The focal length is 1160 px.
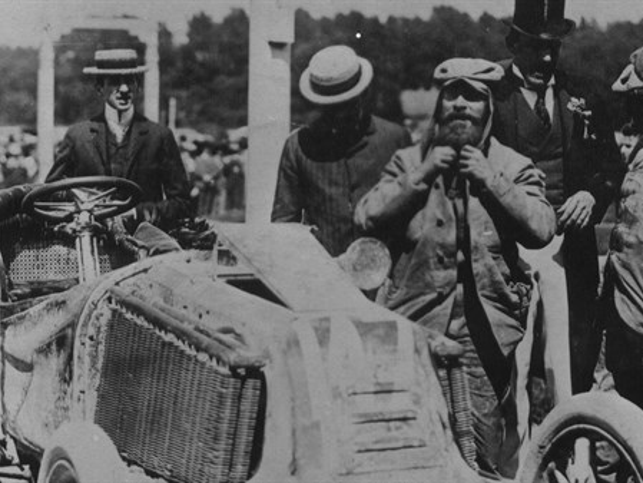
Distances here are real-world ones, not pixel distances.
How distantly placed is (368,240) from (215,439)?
3.11 feet

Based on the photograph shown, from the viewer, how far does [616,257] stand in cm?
545

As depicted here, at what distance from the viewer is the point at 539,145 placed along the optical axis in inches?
233

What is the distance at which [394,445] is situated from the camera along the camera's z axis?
3803mm

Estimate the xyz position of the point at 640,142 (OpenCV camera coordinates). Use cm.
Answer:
(153, -47, 561)

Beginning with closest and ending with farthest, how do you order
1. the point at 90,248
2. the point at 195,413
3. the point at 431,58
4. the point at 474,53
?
the point at 195,413 < the point at 90,248 < the point at 474,53 < the point at 431,58

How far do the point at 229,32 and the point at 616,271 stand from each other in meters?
31.0

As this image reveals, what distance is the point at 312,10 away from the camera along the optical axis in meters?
7.18

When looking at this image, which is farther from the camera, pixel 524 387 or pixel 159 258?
pixel 524 387

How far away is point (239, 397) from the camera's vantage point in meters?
3.81

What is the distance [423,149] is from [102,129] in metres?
2.61

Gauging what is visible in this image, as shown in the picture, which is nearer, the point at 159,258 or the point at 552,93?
the point at 159,258

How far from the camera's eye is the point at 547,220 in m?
5.00

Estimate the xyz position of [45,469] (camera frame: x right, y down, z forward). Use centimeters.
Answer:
(-106, 87, 443)

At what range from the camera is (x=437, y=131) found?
5016 mm

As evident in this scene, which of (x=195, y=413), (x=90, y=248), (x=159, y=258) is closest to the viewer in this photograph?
(x=195, y=413)

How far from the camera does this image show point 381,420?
3.81m

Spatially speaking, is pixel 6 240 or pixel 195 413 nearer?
pixel 195 413

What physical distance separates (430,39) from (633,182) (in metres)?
15.0

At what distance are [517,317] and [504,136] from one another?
112 centimetres

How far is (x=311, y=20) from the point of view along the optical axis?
865 inches

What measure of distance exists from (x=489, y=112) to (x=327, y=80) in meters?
0.92

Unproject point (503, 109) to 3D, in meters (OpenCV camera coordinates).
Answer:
(0.92, -0.67, 5.90)
